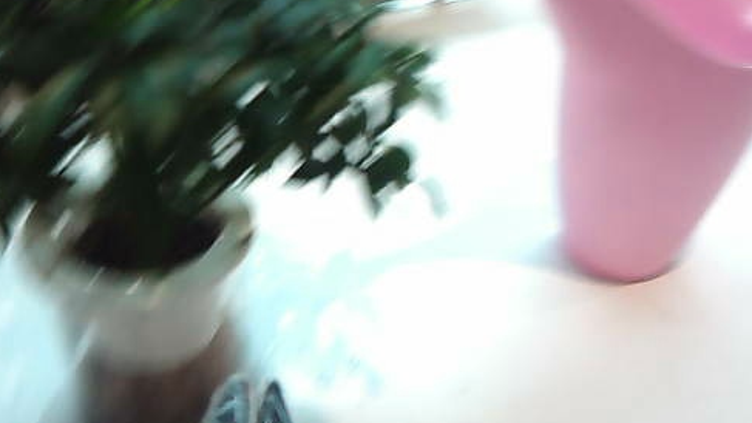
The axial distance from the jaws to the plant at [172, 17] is 11.1 centimetres.
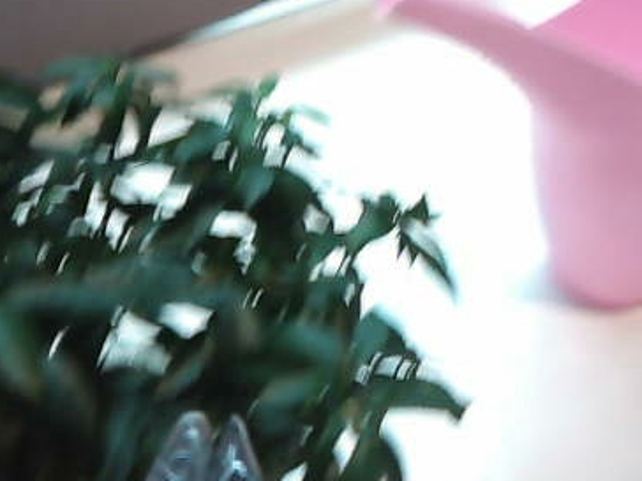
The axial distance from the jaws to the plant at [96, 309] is 7.0 centimetres.
